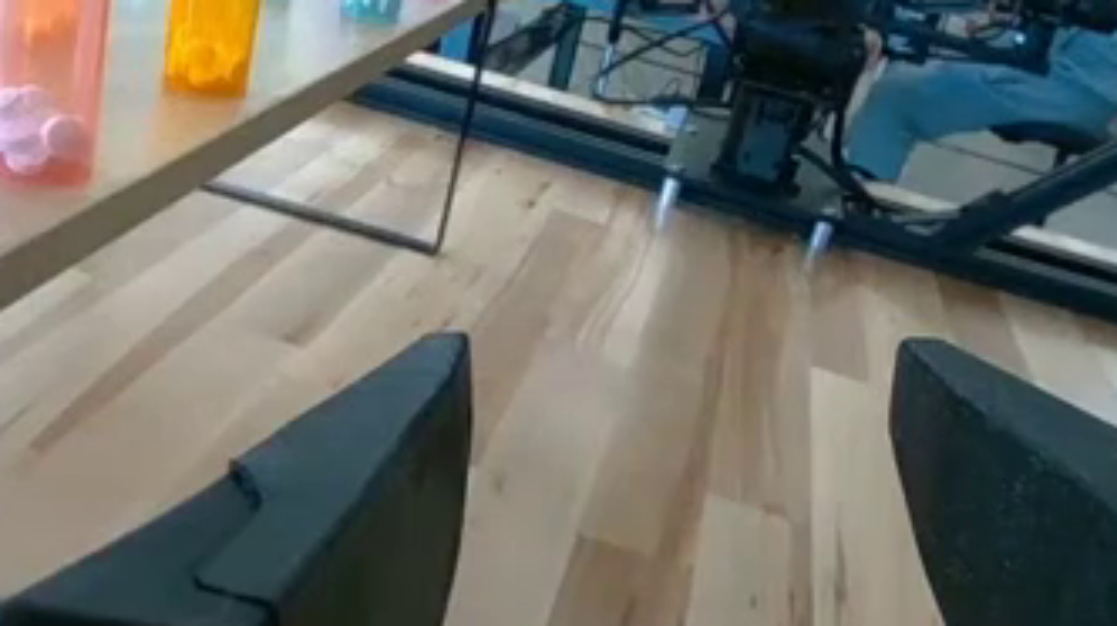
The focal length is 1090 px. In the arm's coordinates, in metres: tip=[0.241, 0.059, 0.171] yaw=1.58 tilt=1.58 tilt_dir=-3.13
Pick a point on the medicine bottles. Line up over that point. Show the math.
Medicine bottles: pixel (45, 5)
Where the gripper would land: below the image
Offset right in the image: about -0.117 m
Offset up in the image: about 0.108 m
Image right, in the arm's axes = (cos(yaw), sin(yaw)) = (cos(1.58), sin(1.58)) = (-0.009, 1.000)
Image up, in the arm's axes = (-sin(yaw), cos(yaw)) = (-1.000, -0.009)
Move = offset right * image right + offset up * image up = -0.117 * (-0.009, 1.000) + 0.108 * (-1.000, -0.009) = (-0.107, -0.118) m
New position = tip + move = (0.241, 0.059) + (-0.107, -0.118) = (0.134, -0.059) m
Distance to move = sqrt((-0.107)^2 + (-0.118)^2) = 0.159 m
Lined up to begin with (within 0.02 m)? 0.159 >= 0.02, so no
